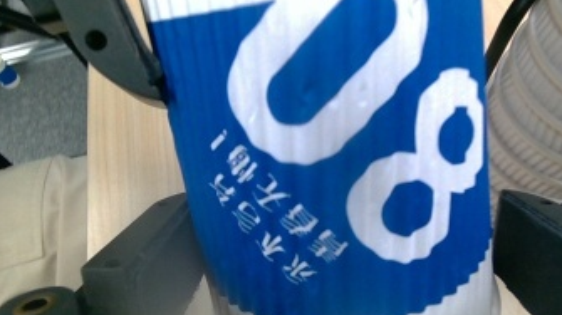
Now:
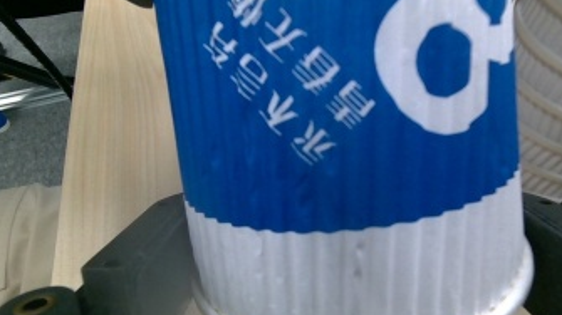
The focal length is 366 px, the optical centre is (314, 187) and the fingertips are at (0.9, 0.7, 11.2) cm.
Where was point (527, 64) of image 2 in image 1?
[535, 80]
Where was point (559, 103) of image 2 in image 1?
out of view
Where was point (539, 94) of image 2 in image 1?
[546, 111]
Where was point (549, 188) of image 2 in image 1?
[549, 190]
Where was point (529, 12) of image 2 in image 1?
[542, 28]
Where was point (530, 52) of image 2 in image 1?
[540, 69]
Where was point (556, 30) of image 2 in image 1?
out of view
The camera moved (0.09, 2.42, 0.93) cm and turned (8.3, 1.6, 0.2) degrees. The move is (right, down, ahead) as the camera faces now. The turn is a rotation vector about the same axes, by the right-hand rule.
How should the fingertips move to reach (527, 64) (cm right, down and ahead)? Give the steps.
In image 1: (535, 80)
Lens distortion: small
Corrected for the turn = (535, 80) rotated by (-8.3, -1.6, -0.2) degrees = (515, 136)
Parallax in y = 136 - 64 = 72 px
Pixels from centre = 136 - 187 = -51 px
Depth = (focal length * move down - pixels from centre * move ahead) / parallax = (366 * 2.42 - (-51) * 0.93) / 72 = (885.72 - (-47.43)) / 72 = 933.15 / 72 = 13.0 cm
Right of the camera = (x - centre x) * depth / focal length = (527 - 314) * 13.0 / 366 = 7.6 cm
Down from the camera = (y - centre y) * depth / focal length = (64 - 187) * 13.0 / 366 = -4.4 cm
Offset = (right, down, depth) - fingertips = (7.6, -4.4, 13.0) - (0.9, 0.7, 11.2) = (6.7, -5.1, 1.8) cm
Would the fingertips close on that exact spot? no
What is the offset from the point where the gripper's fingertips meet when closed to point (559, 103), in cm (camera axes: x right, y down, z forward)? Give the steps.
In image 1: out of view, so can't triangulate
Estimated depth: about 12.6 cm
Right of the camera = (x - centre x) * depth / focal length = (559 - 314) * 12.6 / 366 = 8.4 cm
Down from the camera = (y - centre y) * depth / focal length = (103 - 187) * 12.6 / 366 = -2.9 cm
Offset = (right, down, depth) - fingertips = (8.4, -2.9, 12.6) - (0.9, 0.7, 11.2) = (7.5, -3.6, 1.4) cm
Would the fingertips close on that exact spot? no
